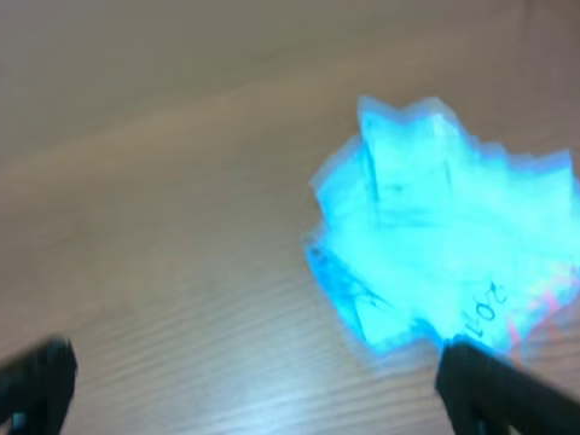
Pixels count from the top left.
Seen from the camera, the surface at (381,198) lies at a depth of 0.386m.
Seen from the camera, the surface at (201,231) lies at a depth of 0.411m.
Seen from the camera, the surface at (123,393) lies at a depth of 0.330m.
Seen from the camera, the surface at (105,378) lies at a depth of 0.337m.
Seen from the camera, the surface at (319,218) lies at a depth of 0.407m.
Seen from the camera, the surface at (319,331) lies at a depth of 0.346m.
